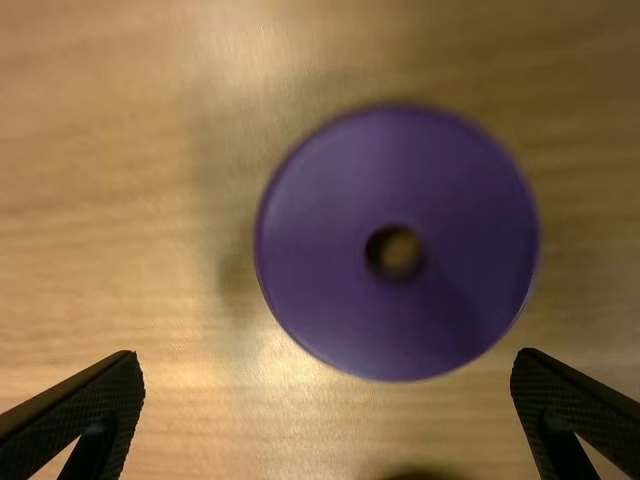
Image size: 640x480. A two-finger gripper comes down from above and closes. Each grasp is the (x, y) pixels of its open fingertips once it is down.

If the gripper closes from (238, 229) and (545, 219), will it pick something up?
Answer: Yes

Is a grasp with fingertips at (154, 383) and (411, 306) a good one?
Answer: No

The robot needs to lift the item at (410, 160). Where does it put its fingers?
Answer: [[248, 287], [542, 190]]

